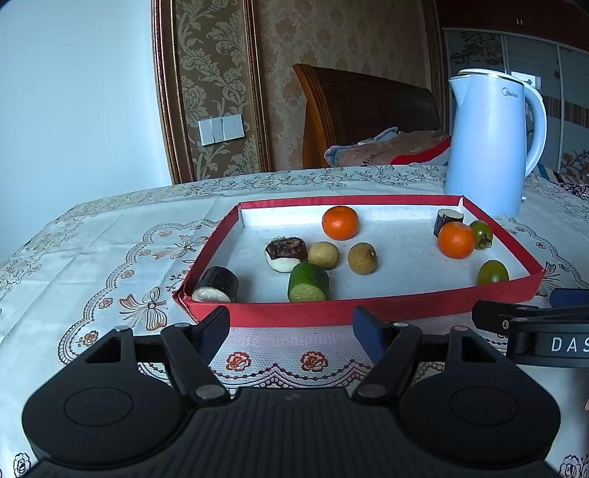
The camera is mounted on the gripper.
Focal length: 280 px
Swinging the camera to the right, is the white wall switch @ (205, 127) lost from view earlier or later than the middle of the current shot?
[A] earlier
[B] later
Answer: A
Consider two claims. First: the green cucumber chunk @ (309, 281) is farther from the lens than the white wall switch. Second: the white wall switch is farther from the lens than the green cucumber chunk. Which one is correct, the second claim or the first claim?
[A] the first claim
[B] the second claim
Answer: B
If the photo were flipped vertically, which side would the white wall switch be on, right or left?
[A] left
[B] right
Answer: A
